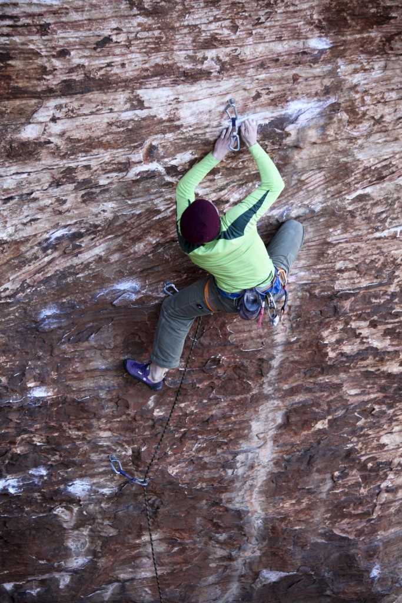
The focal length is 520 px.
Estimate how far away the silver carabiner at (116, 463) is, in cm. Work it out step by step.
Endpoints: (110, 454), (119, 474)
Actual size ≈ 25.4 cm
Size in the image = √((119 - 110)² + (474 - 454)²) = 22 px
Distance from the camera = focal length × actual size / size in the image = 520 × 25.4 / 22 = 600.4 cm
